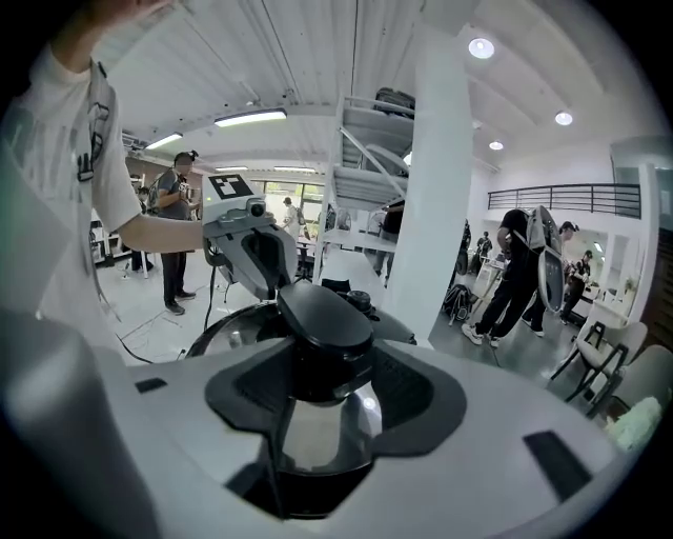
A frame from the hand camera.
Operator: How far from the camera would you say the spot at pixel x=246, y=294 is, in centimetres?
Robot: 207.4 centimetres.
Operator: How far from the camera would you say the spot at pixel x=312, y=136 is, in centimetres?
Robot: 274.2 centimetres.
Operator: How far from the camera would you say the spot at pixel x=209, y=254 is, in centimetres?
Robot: 18.0 centimetres.
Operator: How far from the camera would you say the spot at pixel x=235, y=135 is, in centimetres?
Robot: 259.2 centimetres.
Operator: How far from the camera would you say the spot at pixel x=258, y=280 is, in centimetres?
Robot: 14.6 centimetres.
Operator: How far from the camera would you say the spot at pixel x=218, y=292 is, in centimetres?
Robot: 192.0 centimetres.
